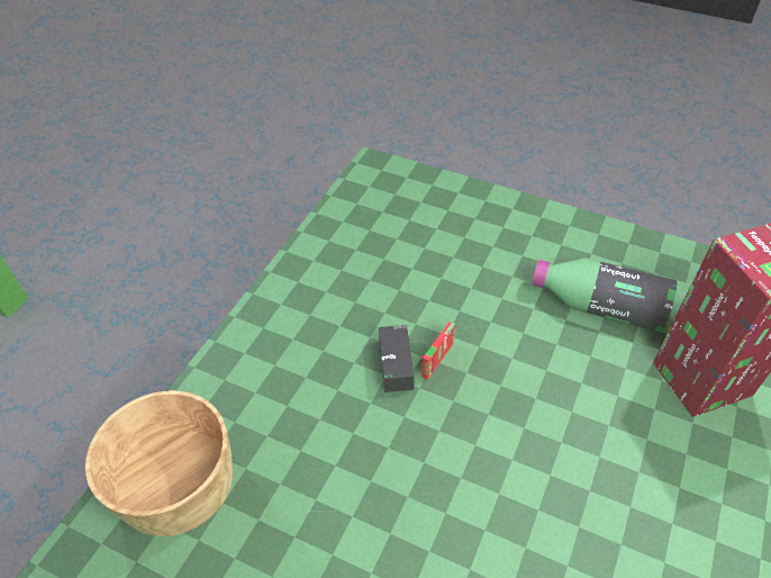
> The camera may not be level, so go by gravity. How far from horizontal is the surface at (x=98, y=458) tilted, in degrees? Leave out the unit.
86
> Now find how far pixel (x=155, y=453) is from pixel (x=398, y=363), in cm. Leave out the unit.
25
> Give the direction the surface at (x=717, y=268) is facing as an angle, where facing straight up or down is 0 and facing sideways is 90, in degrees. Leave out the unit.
90
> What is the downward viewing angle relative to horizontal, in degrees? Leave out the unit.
49
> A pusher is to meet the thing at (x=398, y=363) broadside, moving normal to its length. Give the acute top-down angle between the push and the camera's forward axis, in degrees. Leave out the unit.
85
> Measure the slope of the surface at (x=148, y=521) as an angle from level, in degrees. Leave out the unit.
86
